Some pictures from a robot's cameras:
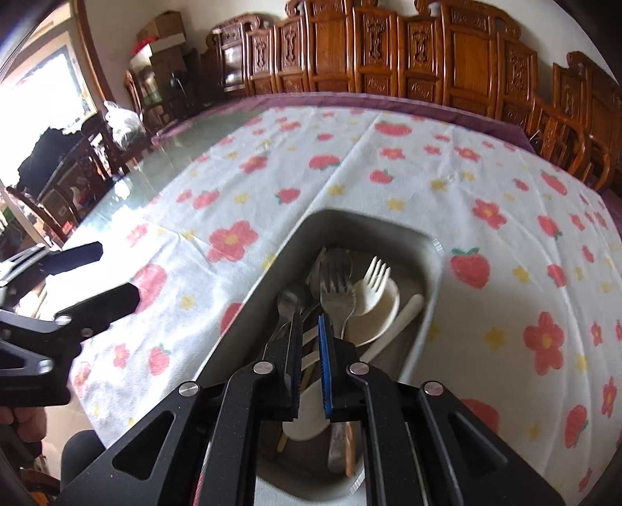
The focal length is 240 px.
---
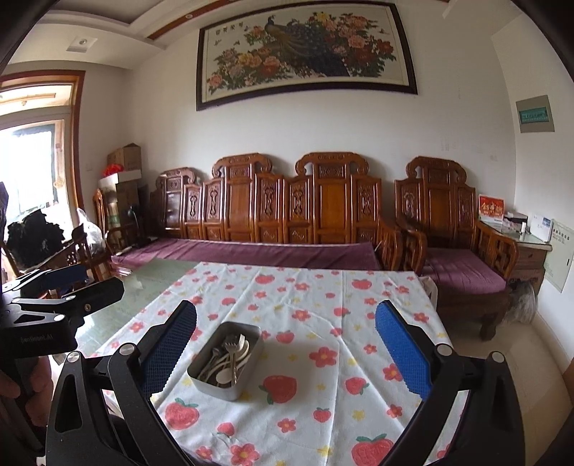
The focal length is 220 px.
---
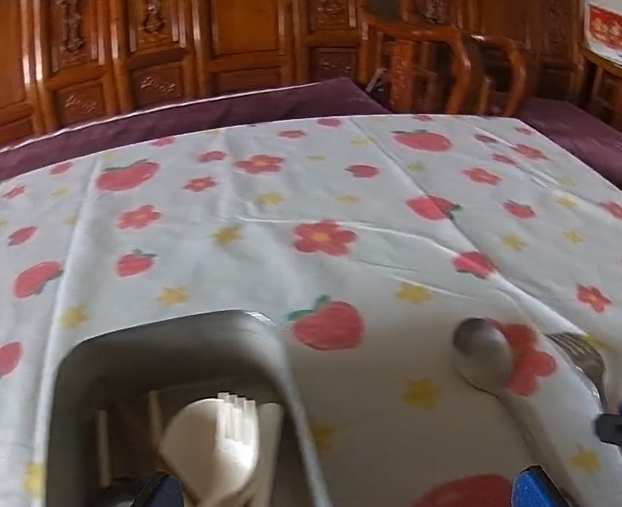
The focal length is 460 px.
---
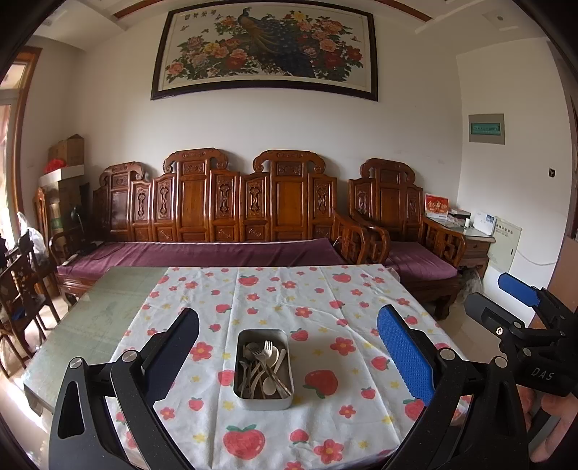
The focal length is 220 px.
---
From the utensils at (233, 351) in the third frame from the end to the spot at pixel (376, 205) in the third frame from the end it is 130.6 centimetres.
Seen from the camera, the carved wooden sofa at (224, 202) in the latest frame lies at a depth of 151.1 centimetres.
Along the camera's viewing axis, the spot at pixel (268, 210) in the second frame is 161.4 centimetres out.
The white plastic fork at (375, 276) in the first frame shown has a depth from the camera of 17.8 centimetres.
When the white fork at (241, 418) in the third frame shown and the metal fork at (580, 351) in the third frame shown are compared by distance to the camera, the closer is the white fork.
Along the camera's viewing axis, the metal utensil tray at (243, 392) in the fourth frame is 39.2 centimetres out.
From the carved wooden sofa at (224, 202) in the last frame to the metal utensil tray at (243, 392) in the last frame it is 132.9 centimetres.
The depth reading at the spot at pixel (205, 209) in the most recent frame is 150.3 centimetres.
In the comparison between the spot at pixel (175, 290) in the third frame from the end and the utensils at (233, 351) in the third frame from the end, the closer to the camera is the utensils at (233, 351) in the third frame from the end.
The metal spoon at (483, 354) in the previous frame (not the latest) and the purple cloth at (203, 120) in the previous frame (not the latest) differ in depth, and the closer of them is the metal spoon.
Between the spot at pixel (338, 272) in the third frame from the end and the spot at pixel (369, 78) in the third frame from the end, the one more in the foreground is the spot at pixel (338, 272) in the third frame from the end.
